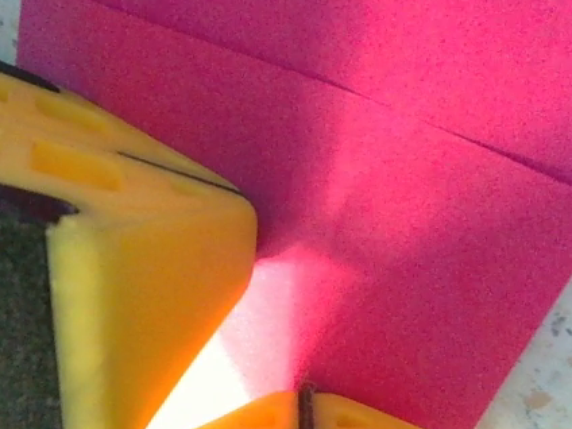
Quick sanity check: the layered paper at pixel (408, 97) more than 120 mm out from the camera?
No
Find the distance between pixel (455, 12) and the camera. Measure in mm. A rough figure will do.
About 66 mm
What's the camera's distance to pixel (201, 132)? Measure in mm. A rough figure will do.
About 84 mm
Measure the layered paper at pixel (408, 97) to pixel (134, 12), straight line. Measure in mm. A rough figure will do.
About 45 mm
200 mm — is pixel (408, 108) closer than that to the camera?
Yes
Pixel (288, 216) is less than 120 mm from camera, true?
Yes
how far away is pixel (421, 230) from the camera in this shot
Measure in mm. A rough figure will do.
About 75 mm
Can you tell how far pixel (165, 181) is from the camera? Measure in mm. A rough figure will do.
About 70 mm
